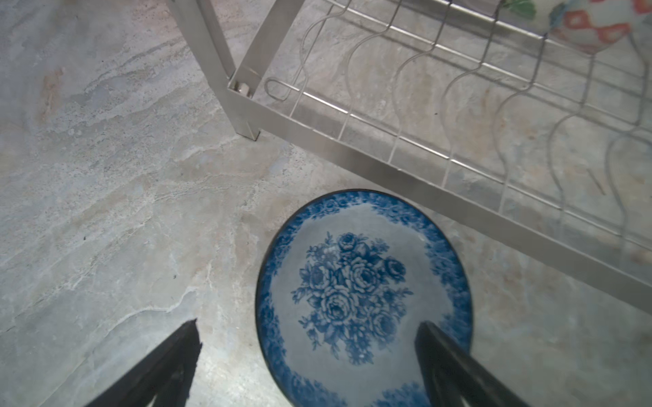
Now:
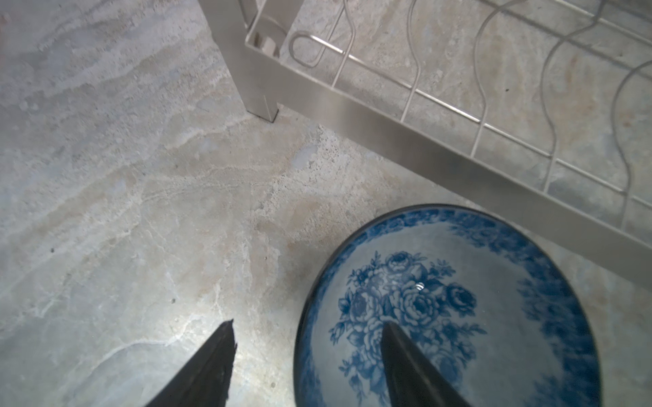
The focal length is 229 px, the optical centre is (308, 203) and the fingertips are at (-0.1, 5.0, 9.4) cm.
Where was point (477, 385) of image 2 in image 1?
[407, 334]
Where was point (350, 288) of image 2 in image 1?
[309, 261]
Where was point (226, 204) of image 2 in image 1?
[218, 202]
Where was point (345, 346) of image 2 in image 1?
[305, 307]
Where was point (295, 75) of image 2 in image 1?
[264, 109]
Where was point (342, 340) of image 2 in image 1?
[303, 301]
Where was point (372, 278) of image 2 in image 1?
[327, 255]
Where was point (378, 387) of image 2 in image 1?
[331, 339]
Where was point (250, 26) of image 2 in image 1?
[230, 77]
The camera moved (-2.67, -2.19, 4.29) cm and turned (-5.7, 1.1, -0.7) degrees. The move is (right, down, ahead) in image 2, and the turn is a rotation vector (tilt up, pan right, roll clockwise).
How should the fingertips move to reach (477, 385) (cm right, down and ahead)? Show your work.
Match in image 1: (407, 334)
Lens distortion: small
With the camera's turn undone = (407, 334) rotated by (5.7, -1.1, 0.7) degrees = (396, 306)
Parallax in x = 396 - 477 = -81 px
Pixels from centre = 396 - 308 = 88 px
Depth = (focal length * move right - pixels from centre * move ahead) / parallax = (229 * (-2.67) - 88 * 4.29) / (-81) = (-611.43 - 377.52) / (-81) = -988.95 / (-81) = 12.2 cm
Right of the camera ≈ 9.1 cm
Down from the camera ≈ 9.1 cm
Offset = (right, down, depth) - fingertips = (9.1, 9.1, 12.2) - (-0.1, 5.0, 9.4) = (9.2, 4.1, 2.8) cm
Between the fingers? no
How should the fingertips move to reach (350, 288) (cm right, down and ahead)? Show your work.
Match in image 1: (309, 261)
Lens distortion: small
With the camera's turn undone = (309, 261) rotated by (5.7, -1.1, 0.7) degrees = (304, 237)
Parallax in y = 237 - 288 = -51 px
Pixels from centre = 237 - 203 = 34 px
Depth = (focal length * move down - pixels from centre * move ahead) / parallax = (229 * (-2.19) - 34 * 4.29) / (-51) = (-501.51 - 145.86) / (-51) = -647.37 / (-51) = 12.7 cm
Right of the camera ≈ 2.4 cm
Down from the camera ≈ 4.4 cm
Offset = (right, down, depth) - fingertips = (2.4, 4.4, 12.7) - (-0.1, 5.0, 9.4) = (2.5, -0.6, 3.3) cm
Between the fingers? no
